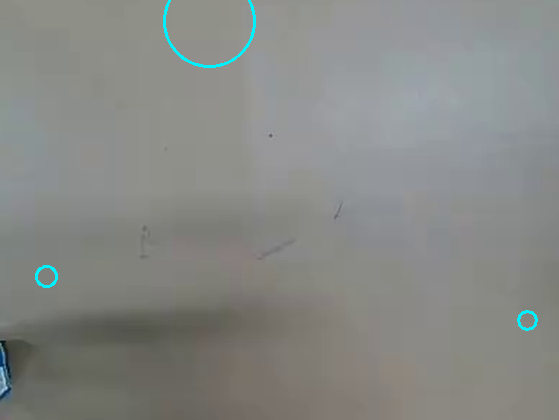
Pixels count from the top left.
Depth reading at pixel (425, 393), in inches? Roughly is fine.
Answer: ~22 inches
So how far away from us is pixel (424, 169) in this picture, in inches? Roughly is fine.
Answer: ~21 inches
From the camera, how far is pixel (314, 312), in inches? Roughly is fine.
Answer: ~22 inches
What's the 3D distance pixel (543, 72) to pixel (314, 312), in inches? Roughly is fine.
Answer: ~13 inches
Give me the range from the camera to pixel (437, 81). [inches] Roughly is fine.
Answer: ~21 inches
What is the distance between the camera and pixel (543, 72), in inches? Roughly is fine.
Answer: ~21 inches
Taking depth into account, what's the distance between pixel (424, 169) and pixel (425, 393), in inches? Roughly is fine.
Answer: ~9 inches
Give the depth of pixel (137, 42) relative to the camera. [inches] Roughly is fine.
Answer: ~21 inches
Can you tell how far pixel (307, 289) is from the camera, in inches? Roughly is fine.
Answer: ~22 inches
